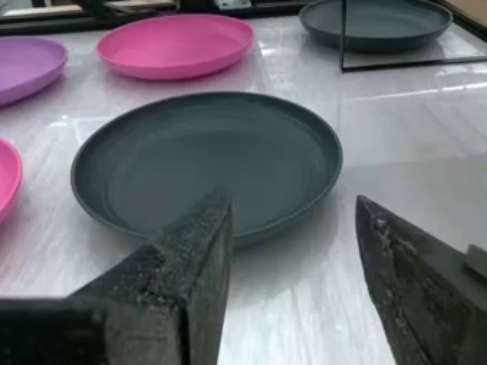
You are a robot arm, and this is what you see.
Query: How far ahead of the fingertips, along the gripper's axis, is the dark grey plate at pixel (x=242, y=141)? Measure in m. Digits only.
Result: 0.260
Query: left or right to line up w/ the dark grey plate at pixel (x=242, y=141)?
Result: left
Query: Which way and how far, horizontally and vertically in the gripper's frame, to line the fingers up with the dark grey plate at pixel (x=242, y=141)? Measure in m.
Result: left by 0.010 / down by 0.094
